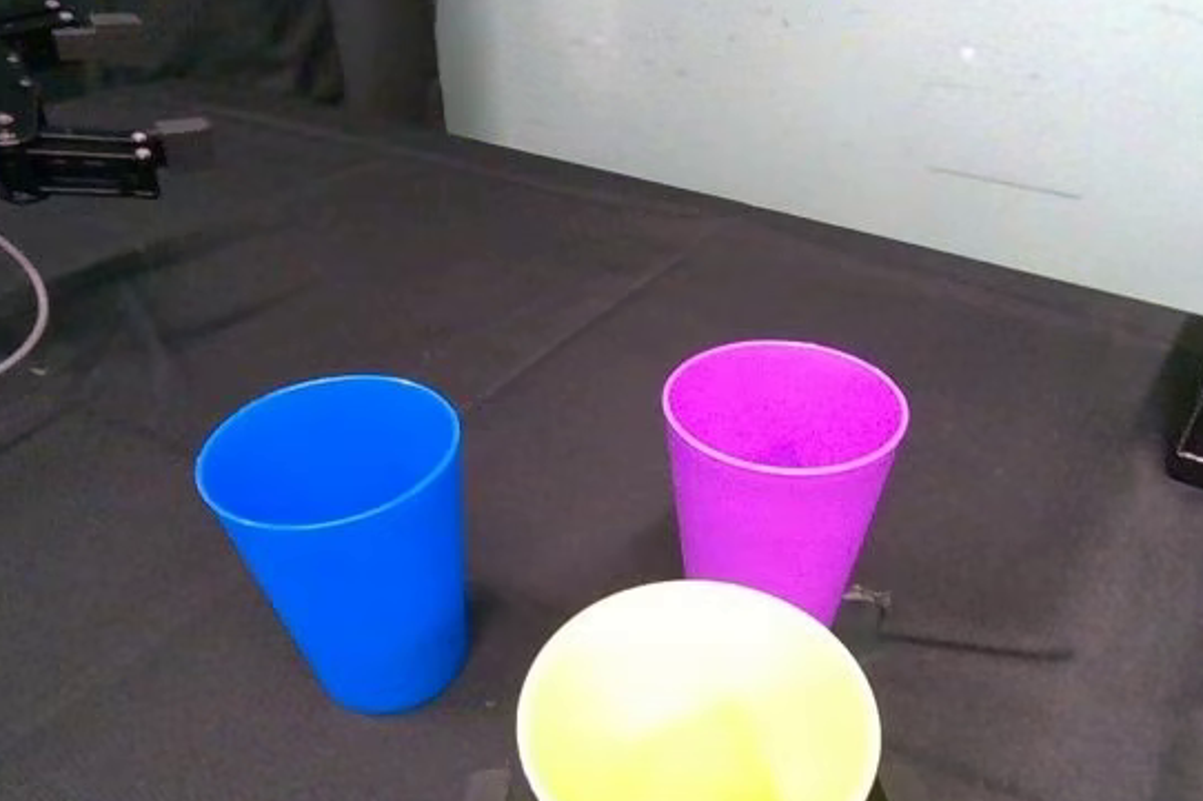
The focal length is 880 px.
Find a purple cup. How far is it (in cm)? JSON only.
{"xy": [784, 429], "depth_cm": 26.6}
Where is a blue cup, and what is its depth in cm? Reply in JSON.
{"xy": [329, 478], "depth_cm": 25.1}
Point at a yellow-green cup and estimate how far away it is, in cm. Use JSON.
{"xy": [700, 722], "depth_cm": 18.3}
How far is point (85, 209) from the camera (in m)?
0.544
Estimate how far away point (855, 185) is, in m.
0.767
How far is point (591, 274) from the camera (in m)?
0.470
